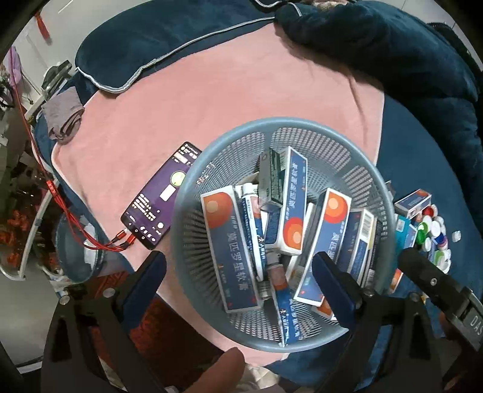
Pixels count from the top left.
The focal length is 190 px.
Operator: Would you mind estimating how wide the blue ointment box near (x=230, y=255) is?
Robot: 4 centimeters
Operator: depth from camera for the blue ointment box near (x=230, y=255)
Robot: 17 centimeters
